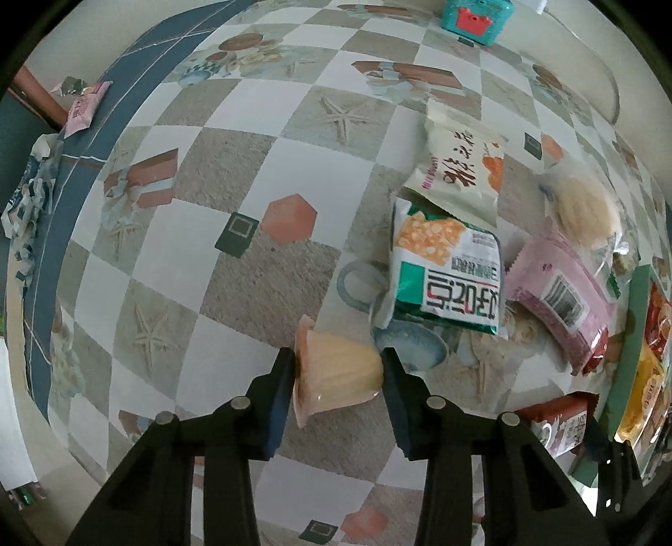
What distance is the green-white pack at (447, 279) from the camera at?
10.8 cm
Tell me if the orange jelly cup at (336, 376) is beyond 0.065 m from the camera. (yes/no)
yes
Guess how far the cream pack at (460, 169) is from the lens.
12.9 cm
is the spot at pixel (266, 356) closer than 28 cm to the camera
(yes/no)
yes
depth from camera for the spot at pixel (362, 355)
11.0 cm
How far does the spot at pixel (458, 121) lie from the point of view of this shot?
13.6 cm
